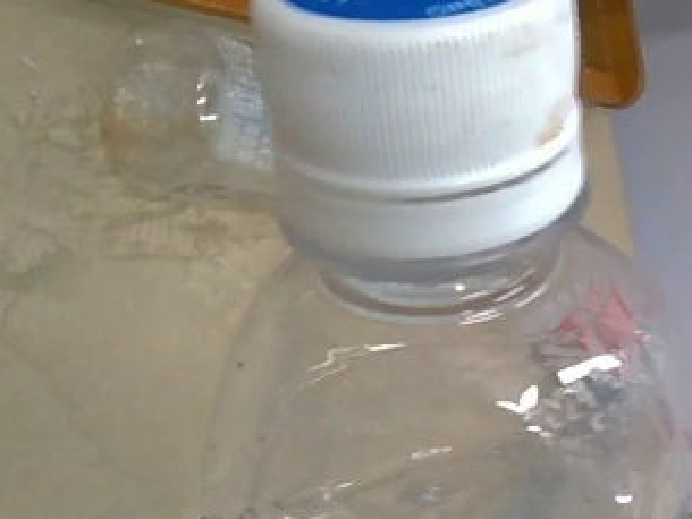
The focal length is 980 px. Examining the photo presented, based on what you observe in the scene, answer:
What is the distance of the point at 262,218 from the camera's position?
45.8 centimetres

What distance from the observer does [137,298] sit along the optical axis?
40.5cm

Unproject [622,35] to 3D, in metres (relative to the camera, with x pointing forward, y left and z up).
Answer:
(0.683, -0.195, 0.158)

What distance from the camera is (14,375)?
363mm

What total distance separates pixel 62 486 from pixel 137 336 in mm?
66

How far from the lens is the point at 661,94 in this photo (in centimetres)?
71.7

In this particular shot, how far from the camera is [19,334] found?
0.368 metres

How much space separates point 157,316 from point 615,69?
41.5 centimetres

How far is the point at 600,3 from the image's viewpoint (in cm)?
69.3

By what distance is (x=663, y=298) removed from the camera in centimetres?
72.0

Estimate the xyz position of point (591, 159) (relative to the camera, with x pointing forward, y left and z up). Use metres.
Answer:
(0.692, -0.176, 0.072)

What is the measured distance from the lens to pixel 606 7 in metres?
0.691

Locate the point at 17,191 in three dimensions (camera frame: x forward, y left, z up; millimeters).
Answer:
(381, 115, 23)

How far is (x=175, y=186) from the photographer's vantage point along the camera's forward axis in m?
0.420

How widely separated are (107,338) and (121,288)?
21 millimetres
